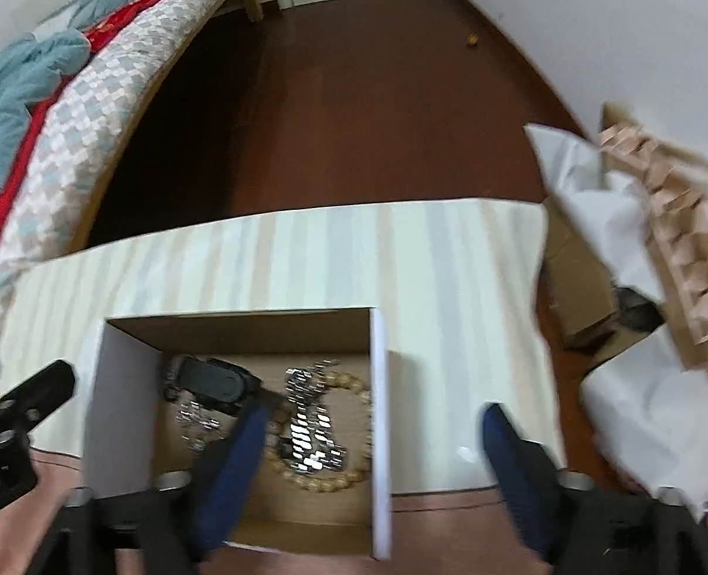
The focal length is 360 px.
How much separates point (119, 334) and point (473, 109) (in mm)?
1106

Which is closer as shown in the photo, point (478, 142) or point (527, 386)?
point (527, 386)

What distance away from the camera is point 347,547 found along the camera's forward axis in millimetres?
137

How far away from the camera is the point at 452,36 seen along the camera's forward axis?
4.056ft

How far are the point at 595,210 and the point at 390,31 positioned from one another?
4.205ft

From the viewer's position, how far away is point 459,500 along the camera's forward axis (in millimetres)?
185

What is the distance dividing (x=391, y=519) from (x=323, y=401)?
3.43 inches

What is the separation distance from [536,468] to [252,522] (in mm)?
179

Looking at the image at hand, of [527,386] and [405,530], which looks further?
[527,386]

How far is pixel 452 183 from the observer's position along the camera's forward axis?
2.798 ft

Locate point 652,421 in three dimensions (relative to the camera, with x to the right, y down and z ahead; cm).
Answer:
(47.8, 20.6, 40.2)

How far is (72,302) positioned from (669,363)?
0.810 metres

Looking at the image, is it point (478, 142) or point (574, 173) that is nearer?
point (574, 173)

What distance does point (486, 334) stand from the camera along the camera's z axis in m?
0.231

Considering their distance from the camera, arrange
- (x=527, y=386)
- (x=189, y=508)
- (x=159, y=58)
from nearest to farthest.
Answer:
1. (x=189, y=508)
2. (x=527, y=386)
3. (x=159, y=58)

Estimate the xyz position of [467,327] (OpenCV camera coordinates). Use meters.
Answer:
(0.076, 0.026, 0.234)

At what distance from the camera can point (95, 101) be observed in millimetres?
478

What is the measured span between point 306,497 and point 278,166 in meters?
0.898

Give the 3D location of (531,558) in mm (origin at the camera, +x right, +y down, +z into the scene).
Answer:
(110, 169, 159)

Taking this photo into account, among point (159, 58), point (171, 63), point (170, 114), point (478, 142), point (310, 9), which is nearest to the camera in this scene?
point (159, 58)

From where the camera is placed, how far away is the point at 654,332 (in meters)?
0.428

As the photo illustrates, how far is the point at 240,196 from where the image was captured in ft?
2.982

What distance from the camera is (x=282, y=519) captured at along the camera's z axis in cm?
19.1
